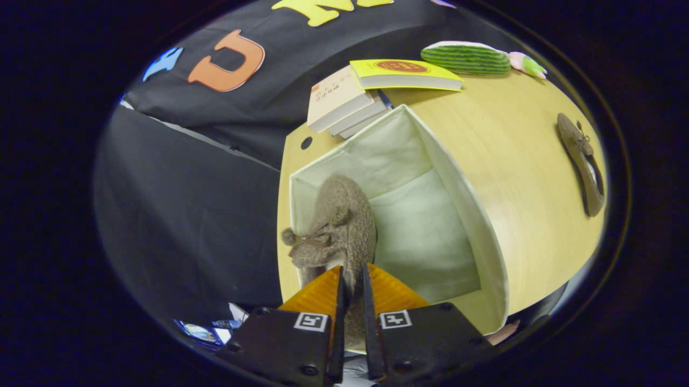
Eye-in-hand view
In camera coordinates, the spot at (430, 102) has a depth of 343 mm.
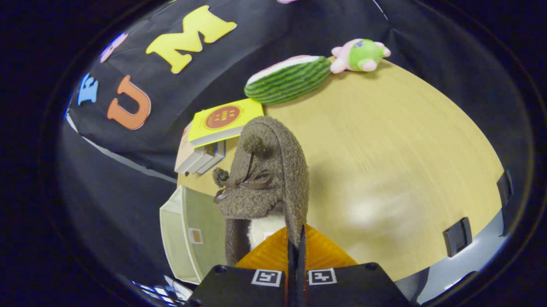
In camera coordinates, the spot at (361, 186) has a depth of 251 mm.
